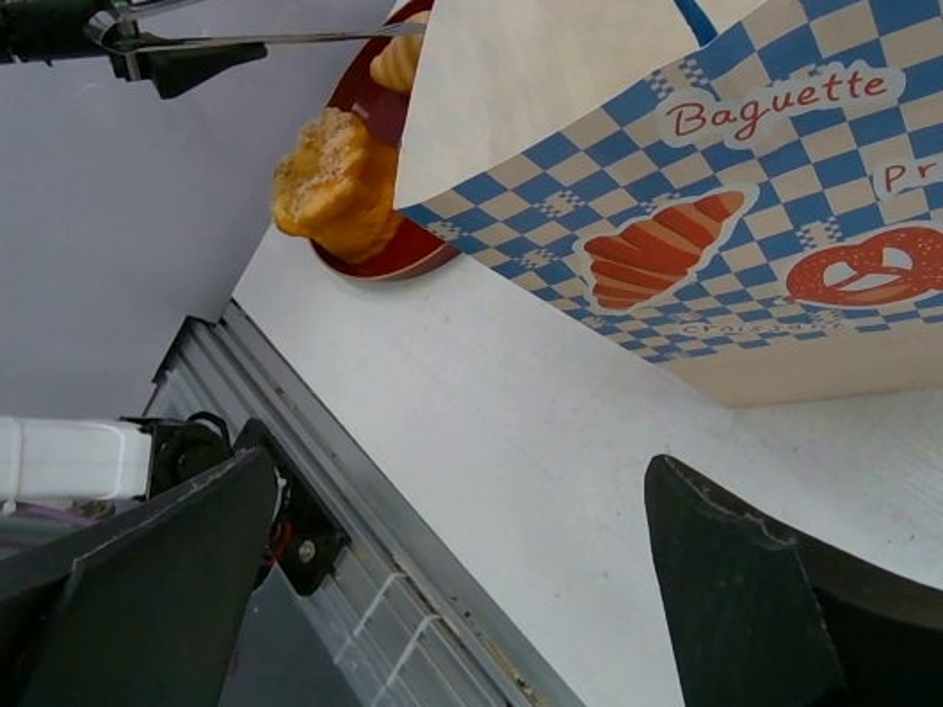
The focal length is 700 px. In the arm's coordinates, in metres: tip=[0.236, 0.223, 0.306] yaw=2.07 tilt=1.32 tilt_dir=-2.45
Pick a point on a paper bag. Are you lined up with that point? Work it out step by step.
Paper bag: at (797, 209)
Going straight down, the gripper lands at: (808, 582)
Gap right in the image ≈ 0.062 m
Gap up in the image ≈ 0.086 m
Image right, in the arm's axes = (cos(yaw), sin(yaw)) = (cos(2.07), sin(2.07)) = (-0.479, 0.878)
Image up, in the arm's axes = (-sin(yaw), cos(yaw)) = (-0.878, -0.479)
Move = gap right × image right + gap up × image up = 0.062 × (-0.479, 0.878) + 0.086 × (-0.878, -0.479) = (-0.105, 0.013) m
Goal = tip + move = (0.236, 0.223) + (-0.105, 0.013) = (0.131, 0.236) m
Distance to move = √((-0.105)² + 0.013²) = 0.106 m
Lined up (within 0.02 m)? 0.106 ≥ 0.02, so no
